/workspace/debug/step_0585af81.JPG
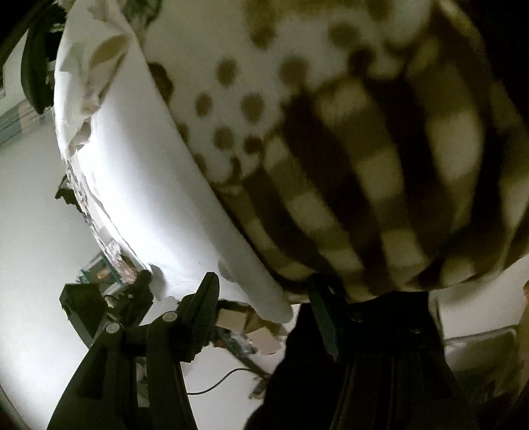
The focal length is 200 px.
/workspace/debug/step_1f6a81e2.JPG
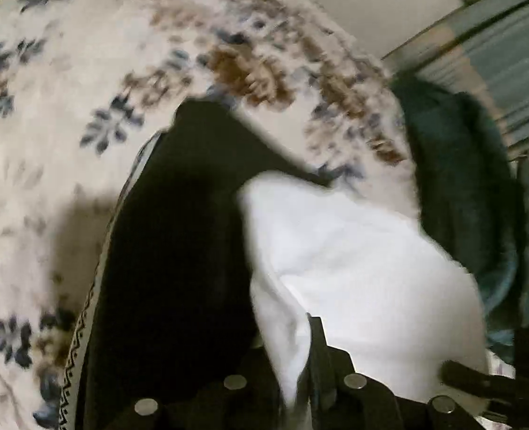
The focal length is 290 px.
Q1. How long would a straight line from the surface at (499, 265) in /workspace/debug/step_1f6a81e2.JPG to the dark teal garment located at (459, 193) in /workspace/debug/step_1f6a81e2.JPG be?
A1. Roughly 16.8cm in a straight line.

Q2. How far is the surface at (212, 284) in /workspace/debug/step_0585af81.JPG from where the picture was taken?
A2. 10.6cm from the camera.

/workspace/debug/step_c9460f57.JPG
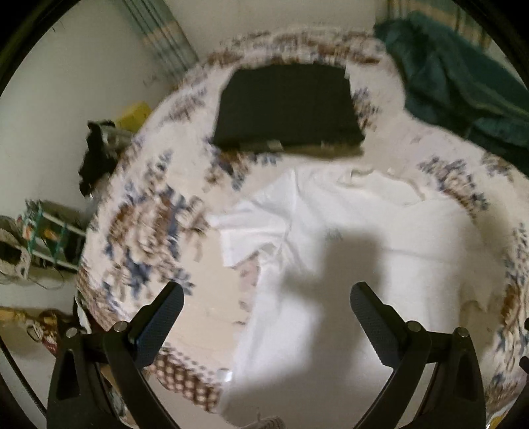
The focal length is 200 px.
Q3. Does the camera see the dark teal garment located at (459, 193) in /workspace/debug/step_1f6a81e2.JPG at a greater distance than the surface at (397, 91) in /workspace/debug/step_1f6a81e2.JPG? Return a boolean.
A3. False

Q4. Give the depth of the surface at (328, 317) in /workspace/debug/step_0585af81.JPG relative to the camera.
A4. It's 7.7cm away.

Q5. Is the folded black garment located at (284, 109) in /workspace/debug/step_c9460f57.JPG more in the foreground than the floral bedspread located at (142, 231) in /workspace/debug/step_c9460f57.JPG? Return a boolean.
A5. True

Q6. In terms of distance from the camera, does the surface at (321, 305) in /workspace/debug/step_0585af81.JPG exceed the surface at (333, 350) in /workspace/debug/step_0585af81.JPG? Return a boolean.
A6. True

